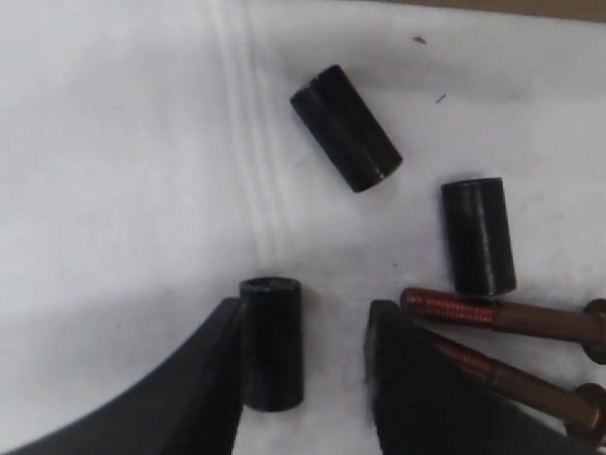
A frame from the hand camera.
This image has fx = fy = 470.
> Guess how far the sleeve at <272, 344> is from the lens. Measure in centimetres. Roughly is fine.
13 centimetres.
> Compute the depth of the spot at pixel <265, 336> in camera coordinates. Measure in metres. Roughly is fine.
0.13 metres.
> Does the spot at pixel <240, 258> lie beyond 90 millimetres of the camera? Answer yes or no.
Yes.
